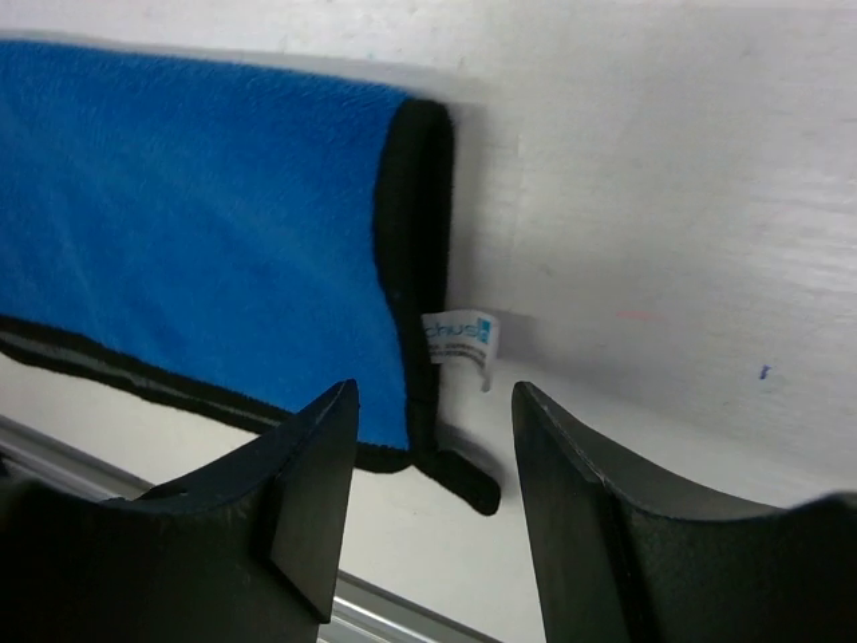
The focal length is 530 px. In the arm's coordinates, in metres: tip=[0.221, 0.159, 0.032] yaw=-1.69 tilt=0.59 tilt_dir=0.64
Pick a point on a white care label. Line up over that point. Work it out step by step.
White care label: at (462, 335)
Going straight down, the gripper lands at: (461, 361)
Error right in the image ~ 0.000 m
Error up in the image ~ 0.009 m
Image right, in the arm's axes = (cos(yaw), sin(yaw)) = (cos(-1.69), sin(-1.69)) = (-0.119, -0.993)
Image up, in the arm's axes = (-sin(yaw), cos(yaw)) = (0.993, -0.119)
Move = error right * image right + error up * image up = 0.000 * (-0.119, -0.993) + 0.009 * (0.993, -0.119) = (0.009, -0.001) m
New position = tip + move = (0.221, 0.159) + (0.009, -0.001) = (0.230, 0.158) m
Distance to move = sqrt(0.009**2 + (-0.001)**2) = 0.009 m
Lined up already (within 0.02 m)? 0.009 < 0.02, so yes
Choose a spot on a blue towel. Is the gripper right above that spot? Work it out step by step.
Blue towel: at (224, 233)
Going straight down, the gripper lands at: (461, 361)
Error right in the image ~ -0.084 m
Error up in the image ~ 0.033 m
Image right, in the arm's axes = (cos(yaw), sin(yaw)) = (cos(-1.69), sin(-1.69)) = (-0.119, -0.993)
Image up, in the arm's axes = (-sin(yaw), cos(yaw)) = (0.993, -0.119)
Move = error right * image right + error up * image up = -0.084 * (-0.119, -0.993) + 0.033 * (0.993, -0.119) = (0.043, 0.079) m
New position = tip + move = (0.221, 0.159) + (0.043, 0.079) = (0.264, 0.238) m
Distance to move = sqrt(0.043**2 + 0.079**2) = 0.090 m
Lined up (within 0.02 m)? 0.090 >= 0.02, so no
